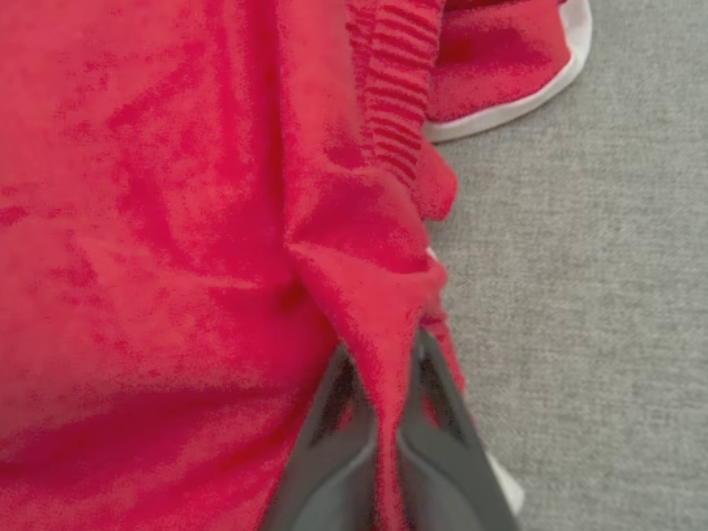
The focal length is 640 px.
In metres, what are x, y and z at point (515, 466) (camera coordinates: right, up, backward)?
(0.029, -0.036, -0.113)

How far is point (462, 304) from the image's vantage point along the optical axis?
0.135 m

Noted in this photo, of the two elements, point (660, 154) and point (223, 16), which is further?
point (660, 154)

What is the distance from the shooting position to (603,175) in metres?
0.154

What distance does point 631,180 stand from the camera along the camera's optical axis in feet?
0.498

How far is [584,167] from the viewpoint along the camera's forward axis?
0.514ft

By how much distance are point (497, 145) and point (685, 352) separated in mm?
70

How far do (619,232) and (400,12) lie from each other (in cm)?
6.8

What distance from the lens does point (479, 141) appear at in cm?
16.7

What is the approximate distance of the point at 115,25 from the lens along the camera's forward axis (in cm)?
12.1

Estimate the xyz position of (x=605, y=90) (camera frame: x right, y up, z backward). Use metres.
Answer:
(0.068, 0.047, -0.175)

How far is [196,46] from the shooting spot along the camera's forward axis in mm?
119

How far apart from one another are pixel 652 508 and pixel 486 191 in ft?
0.259

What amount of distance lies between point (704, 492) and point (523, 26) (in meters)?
0.112

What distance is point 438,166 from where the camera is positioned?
0.147 meters

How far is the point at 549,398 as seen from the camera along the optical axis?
12.0cm

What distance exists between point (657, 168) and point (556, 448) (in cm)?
7.8

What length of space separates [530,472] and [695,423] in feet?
0.104

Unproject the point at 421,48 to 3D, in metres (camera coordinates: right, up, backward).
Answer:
(0.015, 0.046, -0.139)

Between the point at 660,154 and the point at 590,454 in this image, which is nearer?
the point at 590,454
